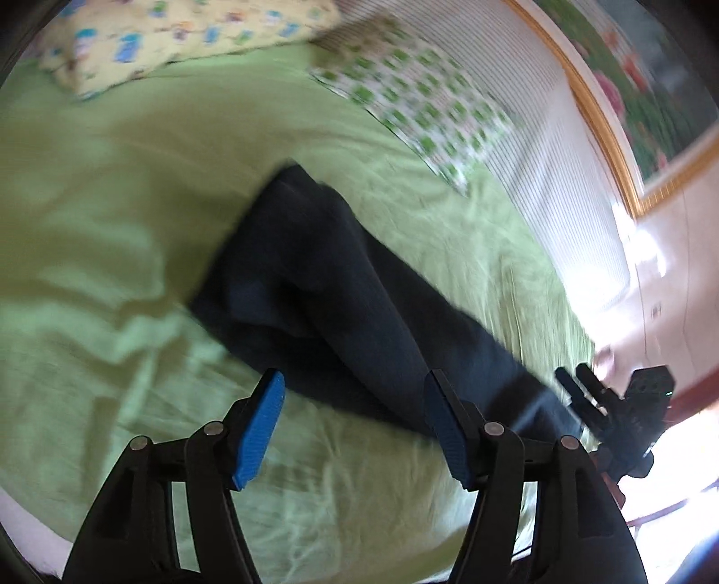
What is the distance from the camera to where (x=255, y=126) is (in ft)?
0.780

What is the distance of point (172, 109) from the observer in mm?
178

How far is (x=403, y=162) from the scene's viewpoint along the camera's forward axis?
0.401 meters

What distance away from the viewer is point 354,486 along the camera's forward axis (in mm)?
160

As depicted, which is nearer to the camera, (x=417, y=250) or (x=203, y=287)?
(x=203, y=287)

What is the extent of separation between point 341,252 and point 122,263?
0.135 metres

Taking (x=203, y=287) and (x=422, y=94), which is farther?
(x=422, y=94)

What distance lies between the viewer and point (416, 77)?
35.5 cm

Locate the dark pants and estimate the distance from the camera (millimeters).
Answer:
(315, 288), 144 millimeters

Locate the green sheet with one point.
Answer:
(113,202)

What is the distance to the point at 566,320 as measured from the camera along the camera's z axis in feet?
2.087

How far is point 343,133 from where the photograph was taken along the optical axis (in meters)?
0.332

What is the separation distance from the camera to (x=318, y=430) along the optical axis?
16.5cm

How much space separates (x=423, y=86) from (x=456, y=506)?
606mm

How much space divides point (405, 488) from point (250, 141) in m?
0.343

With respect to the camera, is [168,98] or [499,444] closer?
[499,444]

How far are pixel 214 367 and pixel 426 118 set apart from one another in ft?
1.593

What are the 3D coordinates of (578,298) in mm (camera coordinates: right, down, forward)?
(810, -12, 751)

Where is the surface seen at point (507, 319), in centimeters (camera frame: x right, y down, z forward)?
(26.9, 3.0, 43.1)
